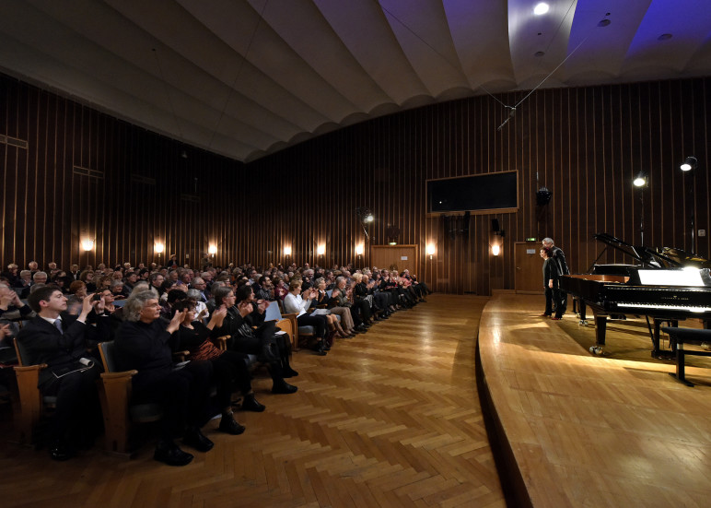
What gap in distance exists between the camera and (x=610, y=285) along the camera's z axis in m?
3.18

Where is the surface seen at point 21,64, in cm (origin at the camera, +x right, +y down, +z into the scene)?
(-767, -434, 796)

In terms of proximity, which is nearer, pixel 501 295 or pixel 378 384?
pixel 378 384

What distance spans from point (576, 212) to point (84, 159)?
13830mm

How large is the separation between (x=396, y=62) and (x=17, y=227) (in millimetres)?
10431

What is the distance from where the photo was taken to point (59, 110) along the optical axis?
9.03m

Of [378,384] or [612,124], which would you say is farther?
[612,124]

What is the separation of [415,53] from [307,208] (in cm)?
693

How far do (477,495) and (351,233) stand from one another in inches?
456

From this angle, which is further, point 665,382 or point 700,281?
point 700,281

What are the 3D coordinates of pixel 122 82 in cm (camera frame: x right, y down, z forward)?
(-617, -453, 915)

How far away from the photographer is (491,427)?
2324 millimetres

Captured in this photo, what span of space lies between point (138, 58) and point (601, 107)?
40.3 feet

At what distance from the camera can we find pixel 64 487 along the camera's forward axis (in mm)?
1780

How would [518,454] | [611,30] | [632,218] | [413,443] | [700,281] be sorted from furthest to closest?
[632,218], [611,30], [700,281], [413,443], [518,454]

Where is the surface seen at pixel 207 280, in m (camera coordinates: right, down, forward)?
(-2.78, 0.50, 6.52)

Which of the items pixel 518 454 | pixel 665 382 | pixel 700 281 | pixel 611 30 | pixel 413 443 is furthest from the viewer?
pixel 611 30

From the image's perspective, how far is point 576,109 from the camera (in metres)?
9.92

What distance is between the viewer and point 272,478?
1838 millimetres

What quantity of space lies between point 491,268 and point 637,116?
18.3 feet

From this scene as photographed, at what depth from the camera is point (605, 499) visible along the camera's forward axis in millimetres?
1390

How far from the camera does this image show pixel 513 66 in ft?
30.2

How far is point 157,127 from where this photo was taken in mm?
11203
